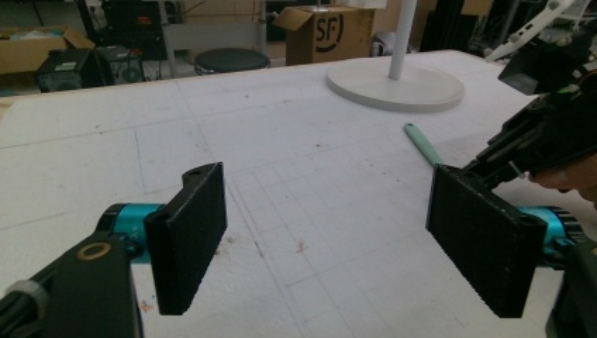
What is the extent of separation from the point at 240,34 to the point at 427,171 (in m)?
1.908

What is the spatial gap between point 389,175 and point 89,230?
0.815 ft

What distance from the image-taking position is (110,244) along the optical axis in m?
0.064

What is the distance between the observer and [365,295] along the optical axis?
7.29 inches

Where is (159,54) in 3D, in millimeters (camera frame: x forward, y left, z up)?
(2417, 1106, 912)

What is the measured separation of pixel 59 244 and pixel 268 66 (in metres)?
1.178

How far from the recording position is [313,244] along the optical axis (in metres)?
0.216

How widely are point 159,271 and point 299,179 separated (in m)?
0.211

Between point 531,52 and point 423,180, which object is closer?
point 531,52

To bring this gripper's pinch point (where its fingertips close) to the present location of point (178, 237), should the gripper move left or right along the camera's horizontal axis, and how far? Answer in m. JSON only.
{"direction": "left", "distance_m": 0.037}

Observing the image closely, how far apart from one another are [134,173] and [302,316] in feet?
0.645

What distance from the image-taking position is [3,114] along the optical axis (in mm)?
354

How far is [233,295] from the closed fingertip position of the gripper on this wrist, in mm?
108

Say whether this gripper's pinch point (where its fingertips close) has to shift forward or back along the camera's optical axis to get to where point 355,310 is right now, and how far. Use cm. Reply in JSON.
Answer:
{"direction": "forward", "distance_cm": 6.4}

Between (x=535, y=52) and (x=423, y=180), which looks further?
(x=423, y=180)

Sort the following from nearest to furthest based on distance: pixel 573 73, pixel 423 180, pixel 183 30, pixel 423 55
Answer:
pixel 573 73 → pixel 423 180 → pixel 423 55 → pixel 183 30

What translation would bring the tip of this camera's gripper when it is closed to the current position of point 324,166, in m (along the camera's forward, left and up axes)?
(0.180, -0.015, 0.009)

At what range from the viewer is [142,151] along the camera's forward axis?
303 millimetres

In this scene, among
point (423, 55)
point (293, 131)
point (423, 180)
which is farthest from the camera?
point (423, 55)

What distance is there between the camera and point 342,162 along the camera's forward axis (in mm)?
300

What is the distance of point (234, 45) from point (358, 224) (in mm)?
1968

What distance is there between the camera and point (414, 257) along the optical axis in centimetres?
21.0

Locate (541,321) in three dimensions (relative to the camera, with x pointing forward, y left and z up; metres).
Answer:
(0.176, -0.141, -0.089)

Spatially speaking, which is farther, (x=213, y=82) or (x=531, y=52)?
(x=213, y=82)

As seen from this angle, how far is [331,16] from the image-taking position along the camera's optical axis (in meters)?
1.767

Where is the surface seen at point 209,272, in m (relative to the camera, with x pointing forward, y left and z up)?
(0.194, 0.057, -0.066)

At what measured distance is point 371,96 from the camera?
41.1 cm
